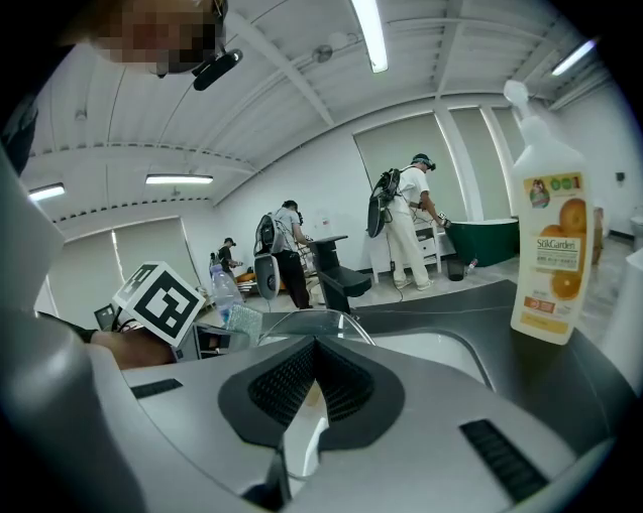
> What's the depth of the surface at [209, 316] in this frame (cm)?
243.7 cm
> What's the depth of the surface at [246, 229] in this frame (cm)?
325.4 cm
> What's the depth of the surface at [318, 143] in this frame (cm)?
232.3 cm
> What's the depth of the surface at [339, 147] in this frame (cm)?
224.1 cm
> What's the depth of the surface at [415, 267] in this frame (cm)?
151.4 cm
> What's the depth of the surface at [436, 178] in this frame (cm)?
191.6 cm
